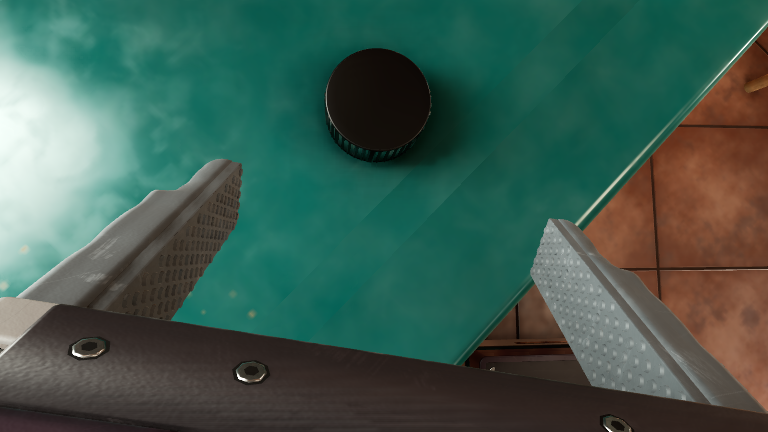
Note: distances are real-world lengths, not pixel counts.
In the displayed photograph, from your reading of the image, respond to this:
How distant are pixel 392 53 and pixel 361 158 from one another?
0.069 metres

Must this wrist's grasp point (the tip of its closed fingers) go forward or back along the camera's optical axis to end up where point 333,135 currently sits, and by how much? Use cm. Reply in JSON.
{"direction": "forward", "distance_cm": 14.7}

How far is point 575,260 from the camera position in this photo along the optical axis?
156 millimetres

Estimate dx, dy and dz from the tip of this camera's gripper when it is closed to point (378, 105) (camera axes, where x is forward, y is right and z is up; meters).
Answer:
(0.126, -0.006, 0.070)

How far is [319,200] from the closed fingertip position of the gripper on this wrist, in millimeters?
157

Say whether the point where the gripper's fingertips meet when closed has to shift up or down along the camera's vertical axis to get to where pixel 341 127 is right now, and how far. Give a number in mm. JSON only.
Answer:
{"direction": "up", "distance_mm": 55}

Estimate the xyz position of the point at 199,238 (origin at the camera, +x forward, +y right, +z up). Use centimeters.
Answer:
(14.1, -5.1, -0.6)

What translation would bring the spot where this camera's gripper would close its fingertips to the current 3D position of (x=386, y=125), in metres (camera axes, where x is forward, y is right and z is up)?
(0.125, -0.002, 0.057)

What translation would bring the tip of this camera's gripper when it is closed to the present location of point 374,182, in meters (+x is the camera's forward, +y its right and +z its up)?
(0.155, -0.009, 0.024)

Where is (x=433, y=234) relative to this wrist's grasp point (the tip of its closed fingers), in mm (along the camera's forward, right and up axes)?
(155, 30, -11)

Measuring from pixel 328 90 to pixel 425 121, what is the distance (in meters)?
0.062

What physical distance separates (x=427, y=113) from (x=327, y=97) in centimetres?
6.2

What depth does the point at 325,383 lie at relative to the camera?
0.067m

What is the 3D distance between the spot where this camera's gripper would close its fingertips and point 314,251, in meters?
0.155

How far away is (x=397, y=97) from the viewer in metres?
0.314

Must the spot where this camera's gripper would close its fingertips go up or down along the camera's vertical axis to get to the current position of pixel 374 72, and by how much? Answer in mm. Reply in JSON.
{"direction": "up", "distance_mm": 90}

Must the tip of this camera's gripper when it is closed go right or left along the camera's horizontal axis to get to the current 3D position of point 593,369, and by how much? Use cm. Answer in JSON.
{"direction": "right", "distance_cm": 5.3}

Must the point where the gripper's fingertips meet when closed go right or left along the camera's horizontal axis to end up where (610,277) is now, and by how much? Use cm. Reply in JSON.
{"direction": "right", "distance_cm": 6.1}

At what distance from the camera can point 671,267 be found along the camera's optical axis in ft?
4.266

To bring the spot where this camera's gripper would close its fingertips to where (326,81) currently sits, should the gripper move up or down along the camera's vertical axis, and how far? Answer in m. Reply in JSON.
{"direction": "up", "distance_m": 0.093}
